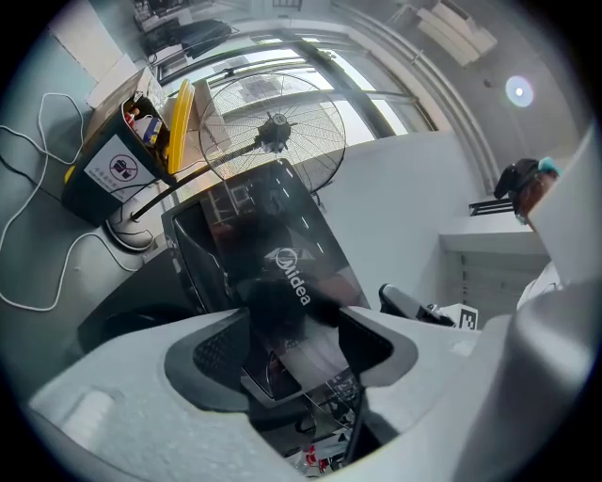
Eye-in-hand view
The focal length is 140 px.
[request] How far back from the lens is the logo at (293, 278)? Use millimetres. Not visible? Then just say 'NOT_FOUND'.
[reply] 97 millimetres
[request] Let me know the depth of the point at (382, 265). Use millimetres.
[reply] 1077 millimetres
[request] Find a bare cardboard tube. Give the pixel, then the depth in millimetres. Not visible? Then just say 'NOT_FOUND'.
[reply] NOT_FOUND
[request] Checking: how far is the point at (320, 262) from my camera right now? Use millimetres.
[reply] 101 millimetres
